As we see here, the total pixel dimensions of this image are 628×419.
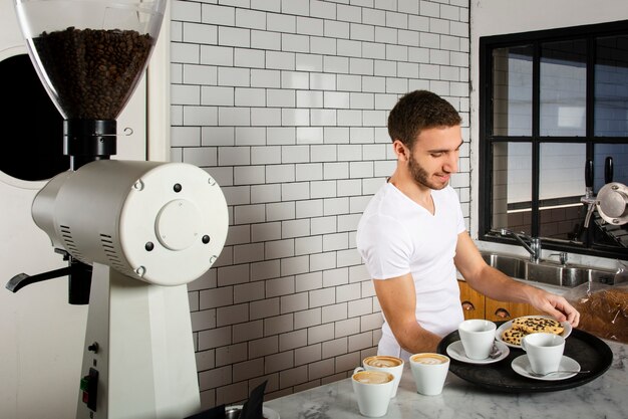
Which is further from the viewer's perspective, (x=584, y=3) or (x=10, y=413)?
(x=584, y=3)

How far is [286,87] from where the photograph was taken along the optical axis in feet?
11.3

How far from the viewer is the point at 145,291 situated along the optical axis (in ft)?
4.97

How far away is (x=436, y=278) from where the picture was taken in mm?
2633

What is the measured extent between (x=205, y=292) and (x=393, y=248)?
111 cm

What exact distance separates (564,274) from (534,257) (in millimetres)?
217

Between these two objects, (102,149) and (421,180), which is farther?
(421,180)

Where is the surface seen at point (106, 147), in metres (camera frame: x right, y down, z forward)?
(-0.50, -0.15, 1.68)

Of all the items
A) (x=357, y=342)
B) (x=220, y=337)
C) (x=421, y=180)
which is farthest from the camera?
(x=357, y=342)

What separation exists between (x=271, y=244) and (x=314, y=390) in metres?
1.50

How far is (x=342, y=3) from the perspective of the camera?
12.0 feet

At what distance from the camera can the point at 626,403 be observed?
5.98ft

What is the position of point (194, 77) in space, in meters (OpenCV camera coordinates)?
(-0.54, -0.59, 3.09)

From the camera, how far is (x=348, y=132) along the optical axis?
372 cm

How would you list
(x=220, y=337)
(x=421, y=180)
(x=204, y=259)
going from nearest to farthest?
(x=204, y=259) < (x=421, y=180) < (x=220, y=337)

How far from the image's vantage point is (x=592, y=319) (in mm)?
2807

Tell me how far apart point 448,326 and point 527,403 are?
822mm

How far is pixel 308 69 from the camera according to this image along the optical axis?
3.52 m

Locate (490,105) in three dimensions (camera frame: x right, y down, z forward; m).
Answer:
(1.10, -0.65, 4.29)

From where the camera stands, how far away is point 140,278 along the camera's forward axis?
1.40m

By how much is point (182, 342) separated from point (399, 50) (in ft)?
9.14

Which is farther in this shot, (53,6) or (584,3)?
(584,3)

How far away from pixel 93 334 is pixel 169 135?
5.22 feet
